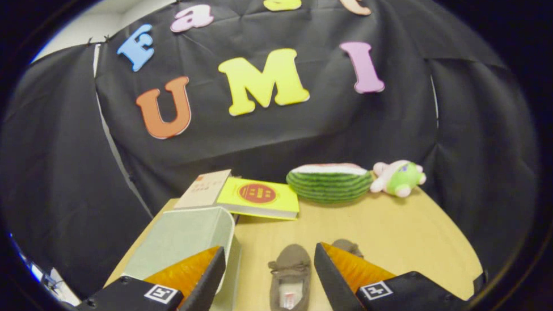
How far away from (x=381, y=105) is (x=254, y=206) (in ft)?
2.517

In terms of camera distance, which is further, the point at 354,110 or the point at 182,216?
the point at 354,110

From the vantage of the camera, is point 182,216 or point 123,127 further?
point 123,127

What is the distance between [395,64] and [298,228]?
3.148ft

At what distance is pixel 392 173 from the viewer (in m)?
0.548

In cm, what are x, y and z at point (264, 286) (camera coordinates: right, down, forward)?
(-2.4, 34.8, 33.2)

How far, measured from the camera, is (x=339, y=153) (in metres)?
0.856

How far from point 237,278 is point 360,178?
1.648 feet

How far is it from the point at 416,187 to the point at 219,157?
899 mm

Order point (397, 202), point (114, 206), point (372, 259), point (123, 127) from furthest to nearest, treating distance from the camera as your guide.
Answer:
point (123, 127), point (114, 206), point (397, 202), point (372, 259)

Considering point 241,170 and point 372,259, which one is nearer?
point 372,259

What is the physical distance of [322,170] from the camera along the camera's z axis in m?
0.596

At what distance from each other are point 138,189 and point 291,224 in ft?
3.235

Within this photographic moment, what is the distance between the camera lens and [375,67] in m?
0.688

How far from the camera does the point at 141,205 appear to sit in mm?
874

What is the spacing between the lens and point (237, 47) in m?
0.706

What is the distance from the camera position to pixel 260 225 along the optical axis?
22.78 inches

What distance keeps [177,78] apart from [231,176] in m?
0.625

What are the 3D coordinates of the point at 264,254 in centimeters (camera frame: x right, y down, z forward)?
(-3.2, 31.0, 44.1)

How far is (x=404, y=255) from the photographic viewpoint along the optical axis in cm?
32.2

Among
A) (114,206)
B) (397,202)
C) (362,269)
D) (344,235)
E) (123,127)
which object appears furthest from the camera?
(123,127)

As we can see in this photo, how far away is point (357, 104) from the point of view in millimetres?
766

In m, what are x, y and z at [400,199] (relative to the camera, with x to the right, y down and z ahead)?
(0.457, 0.167, 0.556)
